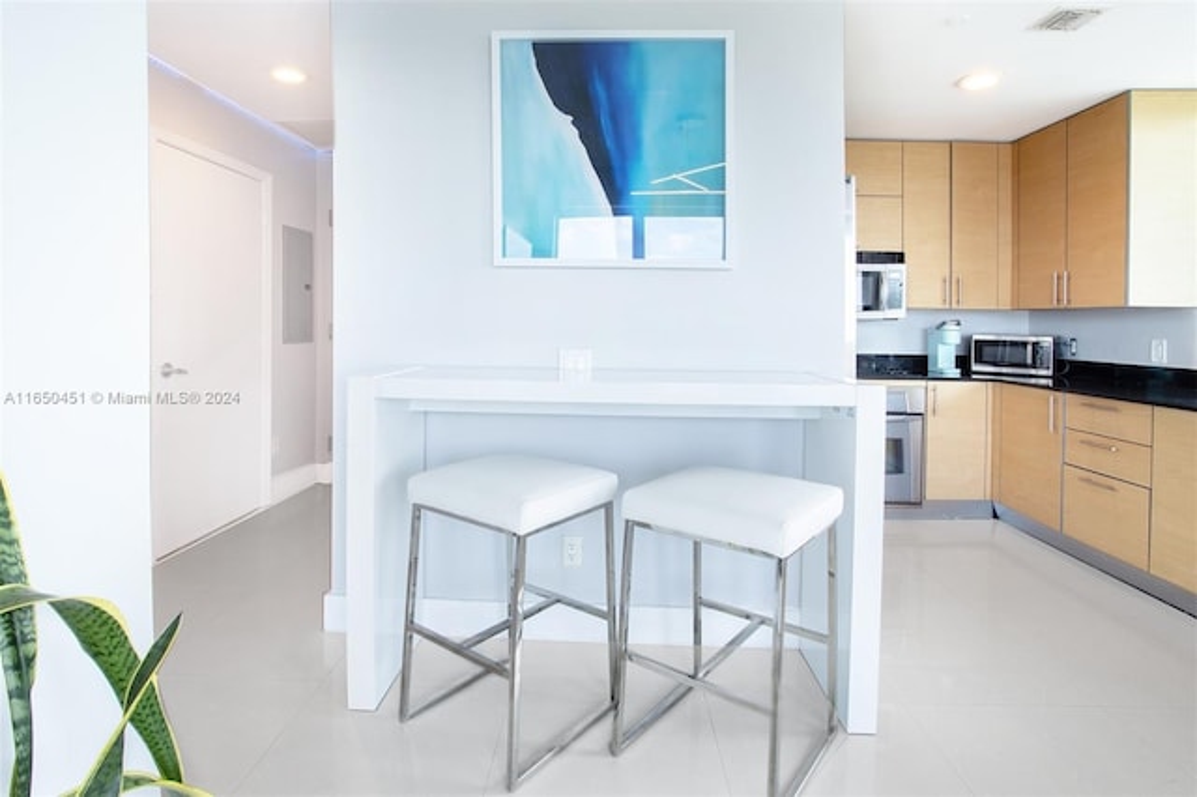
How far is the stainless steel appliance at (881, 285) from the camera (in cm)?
429.3
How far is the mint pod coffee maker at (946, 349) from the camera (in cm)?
459.8
